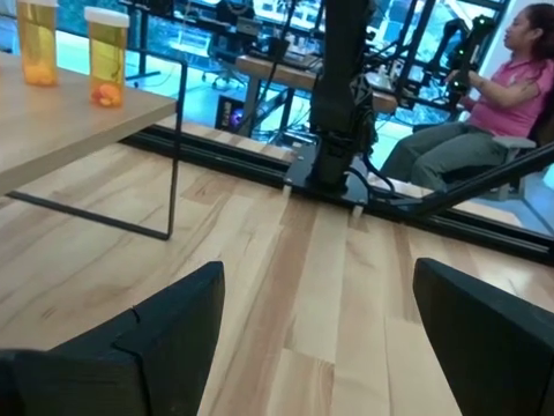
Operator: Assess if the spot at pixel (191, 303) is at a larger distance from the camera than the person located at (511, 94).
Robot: No
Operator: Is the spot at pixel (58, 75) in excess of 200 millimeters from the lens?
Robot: Yes
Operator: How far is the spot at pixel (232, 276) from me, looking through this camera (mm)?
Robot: Depth: 364 millimeters.
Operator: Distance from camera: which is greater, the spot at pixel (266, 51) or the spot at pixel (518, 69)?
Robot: Looks like the spot at pixel (266, 51).
